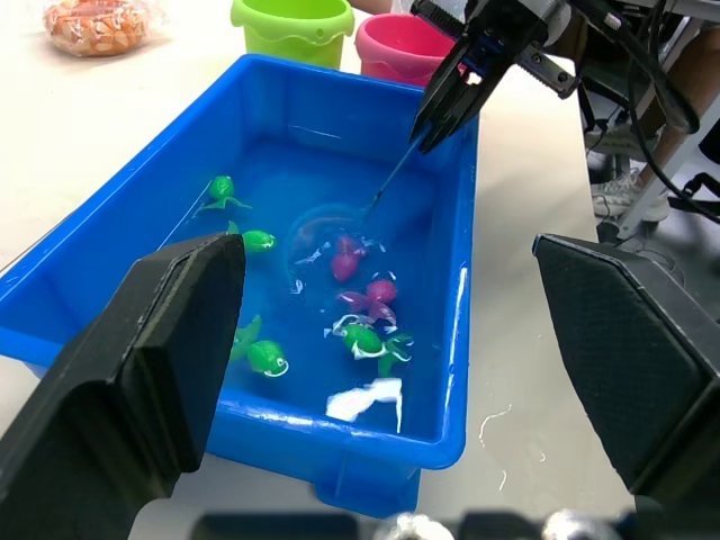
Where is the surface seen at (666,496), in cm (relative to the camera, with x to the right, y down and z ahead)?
(4.5, 3.3, 6.2)

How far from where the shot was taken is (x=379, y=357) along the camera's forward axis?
22.1cm

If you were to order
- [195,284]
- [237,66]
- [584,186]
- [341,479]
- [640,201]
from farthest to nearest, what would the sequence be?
[640,201]
[584,186]
[237,66]
[341,479]
[195,284]

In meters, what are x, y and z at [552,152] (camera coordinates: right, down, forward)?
(0.195, -0.116, 0.431)

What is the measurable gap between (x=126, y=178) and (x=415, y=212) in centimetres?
17.8

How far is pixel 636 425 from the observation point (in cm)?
6.6

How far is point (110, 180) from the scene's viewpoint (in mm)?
209

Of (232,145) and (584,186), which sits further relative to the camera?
(584,186)

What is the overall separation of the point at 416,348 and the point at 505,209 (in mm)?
172

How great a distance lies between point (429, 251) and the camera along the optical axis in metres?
0.276

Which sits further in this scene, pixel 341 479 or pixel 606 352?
pixel 341 479

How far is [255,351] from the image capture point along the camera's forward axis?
0.689 feet

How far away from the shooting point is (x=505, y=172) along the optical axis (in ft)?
1.284

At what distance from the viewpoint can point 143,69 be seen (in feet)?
1.498

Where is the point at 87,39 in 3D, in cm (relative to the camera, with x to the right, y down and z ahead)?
(-27.3, -23.4, 44.1)

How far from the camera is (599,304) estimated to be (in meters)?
0.074

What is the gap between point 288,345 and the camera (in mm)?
222

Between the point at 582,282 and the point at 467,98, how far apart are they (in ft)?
0.635

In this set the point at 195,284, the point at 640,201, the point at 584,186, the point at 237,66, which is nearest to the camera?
the point at 195,284

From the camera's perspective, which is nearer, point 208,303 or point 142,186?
point 208,303

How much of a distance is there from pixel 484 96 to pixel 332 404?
18.3 centimetres

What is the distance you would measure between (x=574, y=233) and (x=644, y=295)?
0.307 m
